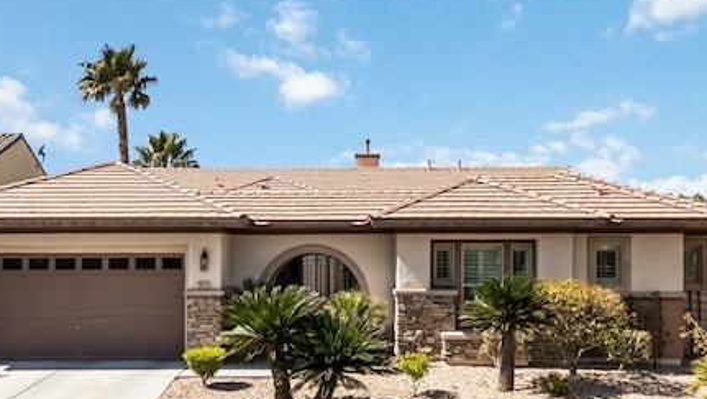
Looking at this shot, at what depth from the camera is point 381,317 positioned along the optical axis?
1472 cm

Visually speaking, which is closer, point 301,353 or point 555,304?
point 301,353

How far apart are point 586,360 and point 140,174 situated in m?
13.8

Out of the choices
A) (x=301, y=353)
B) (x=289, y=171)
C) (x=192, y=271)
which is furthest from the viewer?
(x=289, y=171)

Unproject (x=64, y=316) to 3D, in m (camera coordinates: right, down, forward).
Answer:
(-7.95, 3.20, 14.37)

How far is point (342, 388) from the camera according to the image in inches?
466

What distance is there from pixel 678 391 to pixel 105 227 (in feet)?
46.8

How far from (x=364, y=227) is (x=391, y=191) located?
3.94 m

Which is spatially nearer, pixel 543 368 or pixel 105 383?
pixel 105 383

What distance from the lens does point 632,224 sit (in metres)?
14.7

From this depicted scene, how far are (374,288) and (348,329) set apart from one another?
5.67m

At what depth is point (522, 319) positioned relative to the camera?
38.5 feet

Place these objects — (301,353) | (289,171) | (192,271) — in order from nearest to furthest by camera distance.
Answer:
(301,353) → (192,271) → (289,171)

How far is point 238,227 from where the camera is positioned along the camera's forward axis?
14.7 m

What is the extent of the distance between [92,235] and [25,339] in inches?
136

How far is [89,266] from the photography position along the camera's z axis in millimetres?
14544

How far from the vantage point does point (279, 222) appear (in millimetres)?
15390

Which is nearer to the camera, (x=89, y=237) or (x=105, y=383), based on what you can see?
(x=105, y=383)

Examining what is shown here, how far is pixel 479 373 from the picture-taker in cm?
1340

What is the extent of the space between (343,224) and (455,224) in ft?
10.2

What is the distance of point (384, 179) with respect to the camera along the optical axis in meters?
21.2

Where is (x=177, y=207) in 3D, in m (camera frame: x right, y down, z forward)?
(-4.75, 0.23, 14.48)

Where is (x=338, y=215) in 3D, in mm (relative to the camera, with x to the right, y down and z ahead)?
(-451, 491, 15832)
